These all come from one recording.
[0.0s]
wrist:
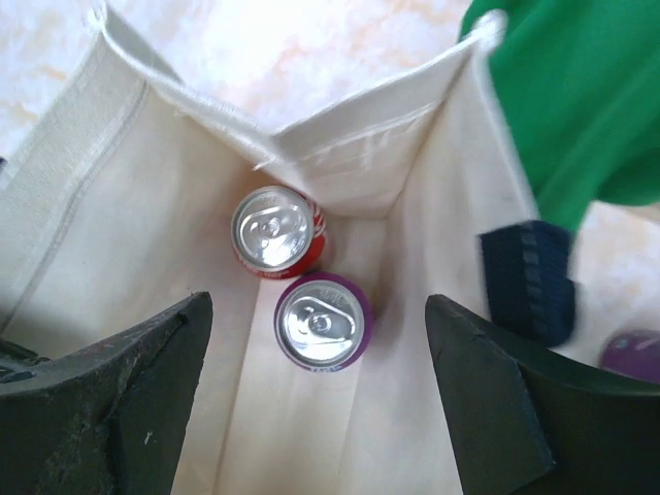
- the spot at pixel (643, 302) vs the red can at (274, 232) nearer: red can at (274, 232)
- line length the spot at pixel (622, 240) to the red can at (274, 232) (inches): 12
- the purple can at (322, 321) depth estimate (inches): 10
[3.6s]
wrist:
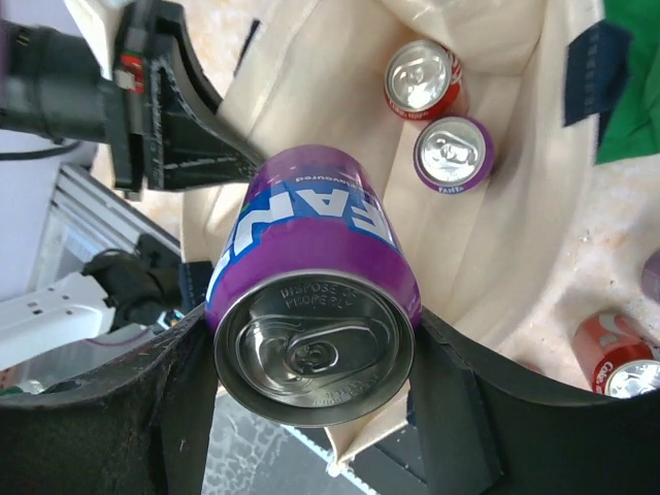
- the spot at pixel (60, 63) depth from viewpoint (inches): 8
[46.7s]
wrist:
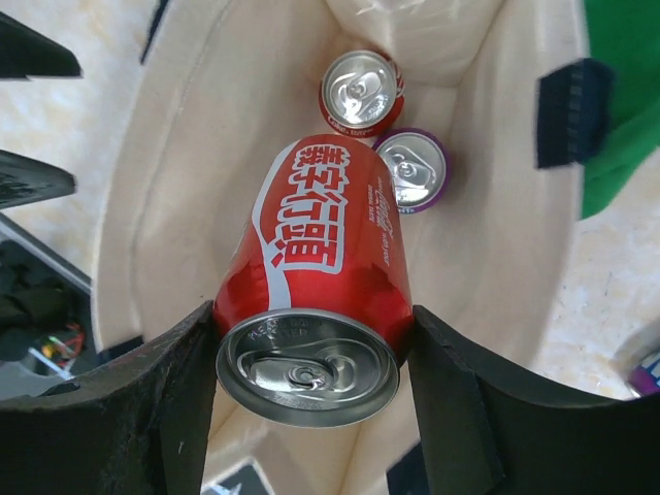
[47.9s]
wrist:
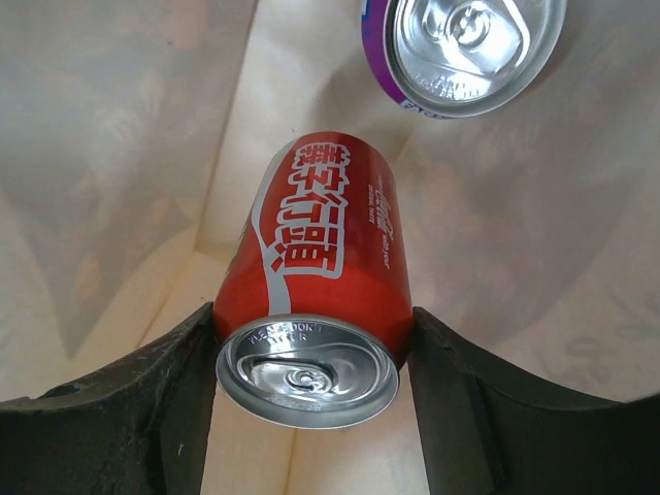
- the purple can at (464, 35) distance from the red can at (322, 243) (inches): 3
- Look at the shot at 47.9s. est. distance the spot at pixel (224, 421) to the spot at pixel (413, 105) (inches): 6
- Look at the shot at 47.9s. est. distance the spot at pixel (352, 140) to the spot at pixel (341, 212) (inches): 2
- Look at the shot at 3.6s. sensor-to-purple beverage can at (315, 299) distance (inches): 4
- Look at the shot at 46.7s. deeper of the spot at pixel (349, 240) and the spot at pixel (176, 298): spot at pixel (176, 298)
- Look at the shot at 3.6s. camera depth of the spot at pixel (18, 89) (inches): 8
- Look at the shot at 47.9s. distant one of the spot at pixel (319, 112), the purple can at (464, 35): spot at pixel (319, 112)
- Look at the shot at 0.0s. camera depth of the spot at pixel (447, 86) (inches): 5
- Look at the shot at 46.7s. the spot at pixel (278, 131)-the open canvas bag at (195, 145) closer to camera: open canvas bag at (195, 145)
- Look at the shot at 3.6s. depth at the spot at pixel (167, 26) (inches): 9
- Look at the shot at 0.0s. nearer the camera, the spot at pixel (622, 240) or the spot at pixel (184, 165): spot at pixel (184, 165)
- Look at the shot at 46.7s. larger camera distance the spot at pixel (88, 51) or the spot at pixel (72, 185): spot at pixel (88, 51)
